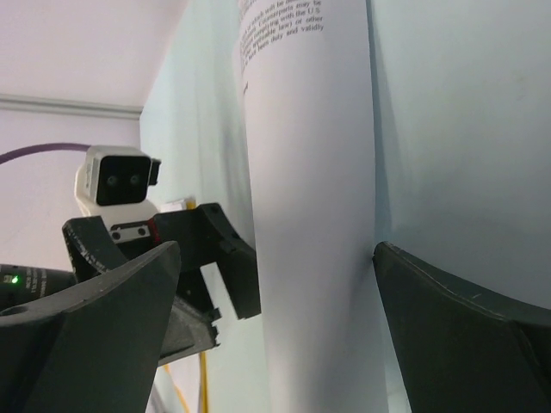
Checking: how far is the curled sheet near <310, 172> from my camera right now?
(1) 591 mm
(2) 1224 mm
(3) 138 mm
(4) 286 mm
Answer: 3
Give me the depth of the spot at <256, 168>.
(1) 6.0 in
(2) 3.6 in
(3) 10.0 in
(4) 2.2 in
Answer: 1
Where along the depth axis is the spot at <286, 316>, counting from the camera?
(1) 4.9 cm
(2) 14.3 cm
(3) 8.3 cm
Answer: 2
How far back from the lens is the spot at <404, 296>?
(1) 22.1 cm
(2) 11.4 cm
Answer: 2
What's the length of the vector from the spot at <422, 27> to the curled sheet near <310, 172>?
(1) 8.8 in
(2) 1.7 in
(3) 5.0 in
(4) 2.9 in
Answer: 4
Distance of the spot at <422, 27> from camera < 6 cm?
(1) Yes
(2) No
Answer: 2
